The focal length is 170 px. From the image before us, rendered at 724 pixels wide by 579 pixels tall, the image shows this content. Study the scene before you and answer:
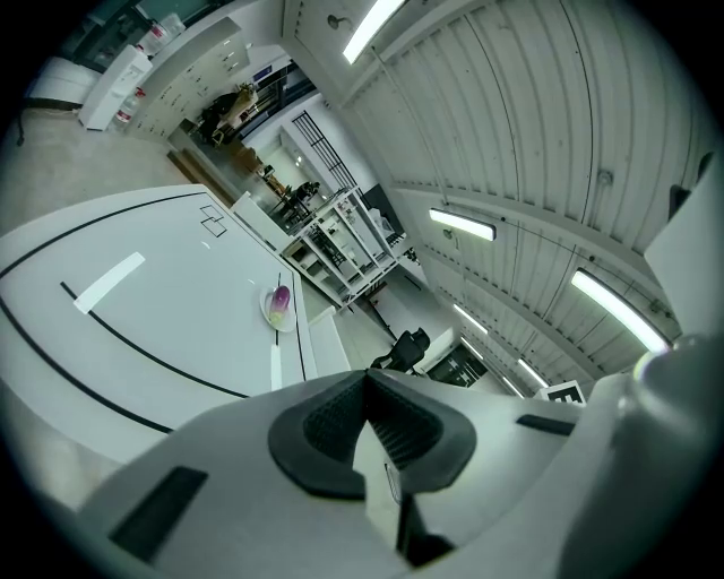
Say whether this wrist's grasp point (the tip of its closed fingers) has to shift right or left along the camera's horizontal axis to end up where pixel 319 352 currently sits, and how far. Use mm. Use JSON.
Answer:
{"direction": "left", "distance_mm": 146}

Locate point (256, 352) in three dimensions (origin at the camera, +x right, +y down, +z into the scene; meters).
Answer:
(-0.206, 0.124, 0.287)

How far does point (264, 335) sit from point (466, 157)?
99.51 inches

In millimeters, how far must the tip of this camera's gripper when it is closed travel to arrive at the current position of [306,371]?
334

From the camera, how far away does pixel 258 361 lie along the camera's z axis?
27.7 cm

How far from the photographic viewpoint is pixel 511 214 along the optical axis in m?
1.454

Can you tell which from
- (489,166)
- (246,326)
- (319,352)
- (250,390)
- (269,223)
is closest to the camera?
(250,390)

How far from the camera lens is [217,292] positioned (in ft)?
0.949

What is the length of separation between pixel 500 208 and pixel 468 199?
0.447m

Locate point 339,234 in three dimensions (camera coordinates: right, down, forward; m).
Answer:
(-0.447, -1.026, 3.158)

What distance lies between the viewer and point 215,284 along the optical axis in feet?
0.969

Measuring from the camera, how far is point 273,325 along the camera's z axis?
362 millimetres

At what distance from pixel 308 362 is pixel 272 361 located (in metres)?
0.117

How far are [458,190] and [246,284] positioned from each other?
2.681 meters

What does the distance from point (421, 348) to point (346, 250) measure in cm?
234.6

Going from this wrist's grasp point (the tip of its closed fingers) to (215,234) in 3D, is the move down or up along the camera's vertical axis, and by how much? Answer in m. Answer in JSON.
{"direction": "up", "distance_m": 0.206}

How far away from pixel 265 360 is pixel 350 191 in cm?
291.8

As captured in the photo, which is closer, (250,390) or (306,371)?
(250,390)

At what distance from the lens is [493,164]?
1.347 metres

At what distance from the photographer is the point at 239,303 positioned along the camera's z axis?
0.330 metres

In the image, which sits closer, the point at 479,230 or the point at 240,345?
the point at 240,345

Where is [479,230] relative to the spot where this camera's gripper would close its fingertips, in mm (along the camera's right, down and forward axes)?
(1385, -756, 1664)

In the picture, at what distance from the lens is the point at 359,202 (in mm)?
2770

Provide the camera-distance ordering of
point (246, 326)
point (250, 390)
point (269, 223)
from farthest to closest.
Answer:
1. point (269, 223)
2. point (246, 326)
3. point (250, 390)

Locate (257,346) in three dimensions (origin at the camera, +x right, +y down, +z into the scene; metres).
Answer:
(-0.212, 0.117, 0.300)

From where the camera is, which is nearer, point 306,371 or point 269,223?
point 306,371

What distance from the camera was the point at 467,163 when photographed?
161.4 cm
